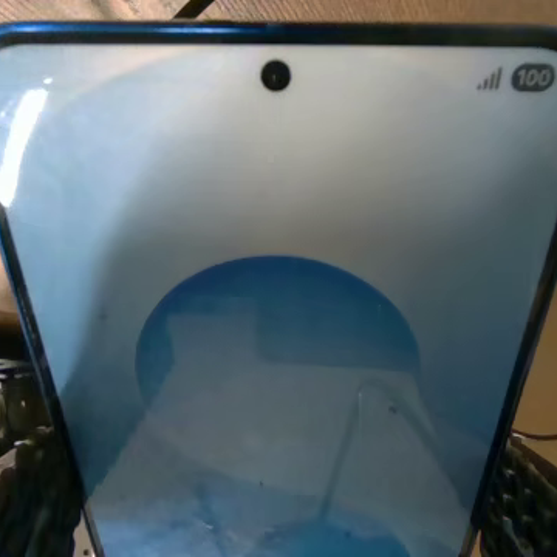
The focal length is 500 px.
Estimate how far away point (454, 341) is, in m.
0.074
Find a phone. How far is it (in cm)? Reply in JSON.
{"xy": [283, 192], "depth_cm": 6.4}
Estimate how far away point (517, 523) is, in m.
0.081
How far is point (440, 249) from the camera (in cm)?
6.7
